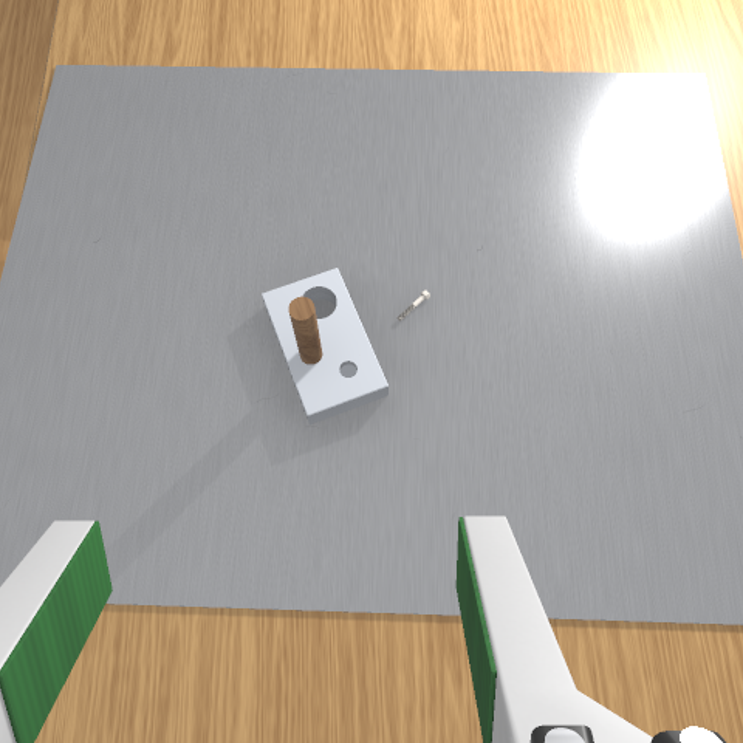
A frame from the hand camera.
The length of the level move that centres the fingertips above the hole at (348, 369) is 11.7 centimeters.
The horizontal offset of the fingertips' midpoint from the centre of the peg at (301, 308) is 12.6 centimeters.
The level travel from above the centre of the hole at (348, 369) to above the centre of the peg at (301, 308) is 2.1 centimeters.
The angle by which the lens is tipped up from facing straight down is 22 deg.
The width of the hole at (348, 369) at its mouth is 0.9 centimeters.
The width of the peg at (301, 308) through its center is 1.2 centimeters.
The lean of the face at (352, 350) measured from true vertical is 90 deg.
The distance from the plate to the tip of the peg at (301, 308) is 5.3 centimeters.
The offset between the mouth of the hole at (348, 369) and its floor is 0.5 centimeters.
